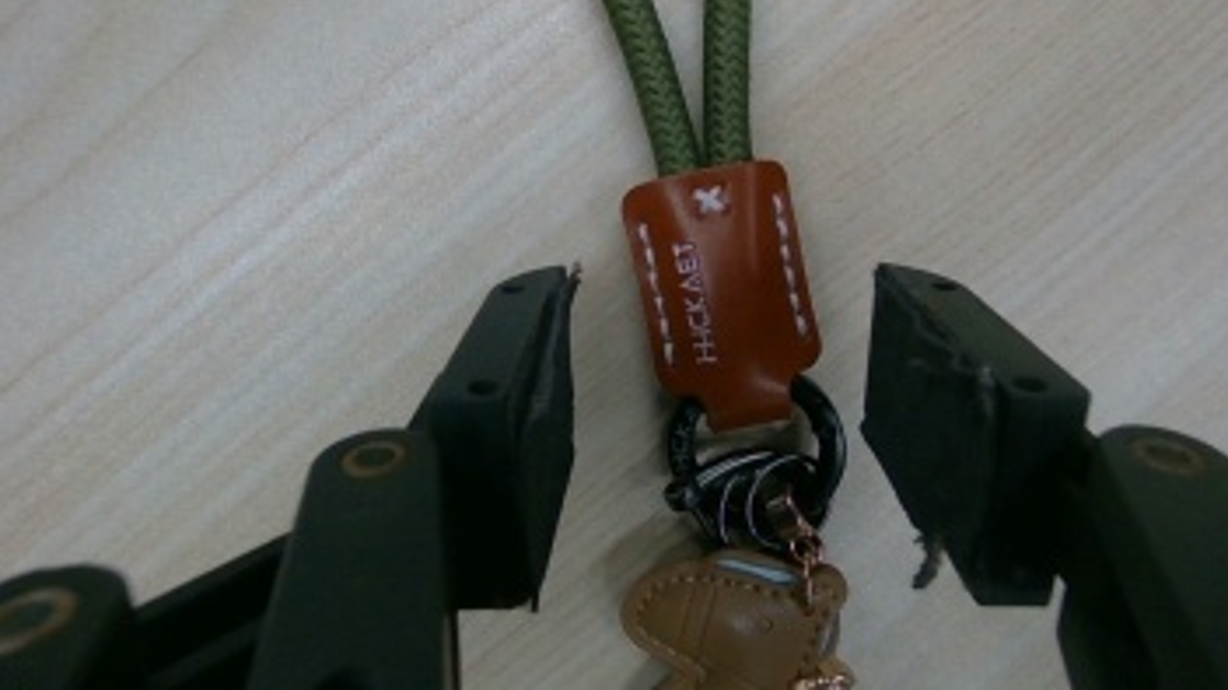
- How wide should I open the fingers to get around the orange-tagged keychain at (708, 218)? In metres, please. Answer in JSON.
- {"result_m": 0.025}
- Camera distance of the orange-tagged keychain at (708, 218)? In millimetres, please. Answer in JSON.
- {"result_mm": 111}
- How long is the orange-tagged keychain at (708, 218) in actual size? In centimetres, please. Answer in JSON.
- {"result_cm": 3.8}
